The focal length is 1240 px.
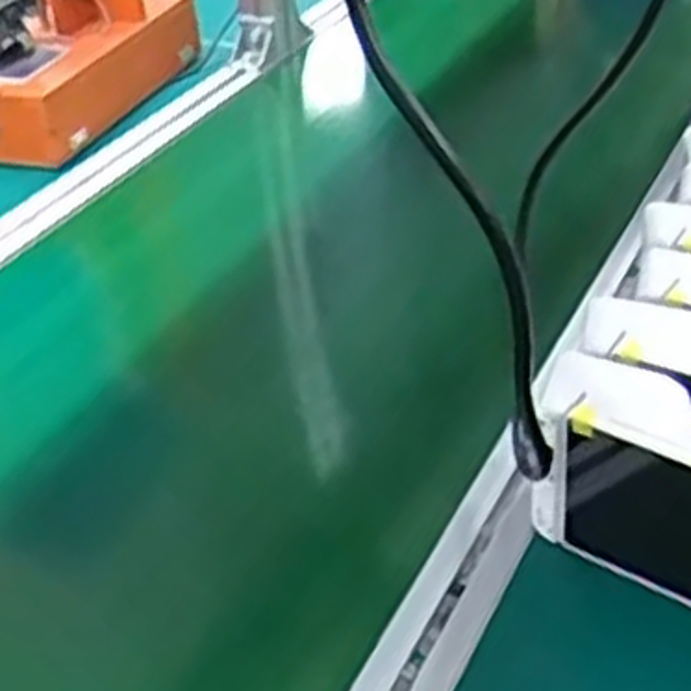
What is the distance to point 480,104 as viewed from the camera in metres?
1.511

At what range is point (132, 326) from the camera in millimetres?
1292

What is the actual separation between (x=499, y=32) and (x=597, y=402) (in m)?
0.958

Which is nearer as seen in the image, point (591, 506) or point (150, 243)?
point (591, 506)

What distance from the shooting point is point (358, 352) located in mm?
1379

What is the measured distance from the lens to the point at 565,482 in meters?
0.589

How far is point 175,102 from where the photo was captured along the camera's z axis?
45.05 inches

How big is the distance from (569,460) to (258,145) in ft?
2.285

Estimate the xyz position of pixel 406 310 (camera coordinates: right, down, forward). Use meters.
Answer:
(0.068, -0.039, 1.371)

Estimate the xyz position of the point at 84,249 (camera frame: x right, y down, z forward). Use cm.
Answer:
(-25.0, -9.3, 120.2)

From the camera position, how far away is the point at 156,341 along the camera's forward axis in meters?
1.312

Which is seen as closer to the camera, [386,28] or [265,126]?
[265,126]

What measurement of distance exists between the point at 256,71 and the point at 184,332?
0.303 meters

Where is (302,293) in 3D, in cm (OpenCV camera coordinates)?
(-4.5, -5.6, 133.2)

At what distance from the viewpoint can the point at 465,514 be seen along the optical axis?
626mm

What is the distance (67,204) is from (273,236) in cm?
30.4

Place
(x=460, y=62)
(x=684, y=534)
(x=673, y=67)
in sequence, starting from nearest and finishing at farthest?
(x=684, y=534) < (x=673, y=67) < (x=460, y=62)

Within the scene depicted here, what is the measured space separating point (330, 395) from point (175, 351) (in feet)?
0.601

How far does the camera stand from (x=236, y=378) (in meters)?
1.359

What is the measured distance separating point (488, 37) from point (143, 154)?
20.08 inches

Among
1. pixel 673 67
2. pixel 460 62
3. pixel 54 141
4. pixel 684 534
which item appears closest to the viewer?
pixel 684 534

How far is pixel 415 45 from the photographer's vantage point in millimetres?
1471

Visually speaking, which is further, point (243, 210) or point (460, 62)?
point (460, 62)
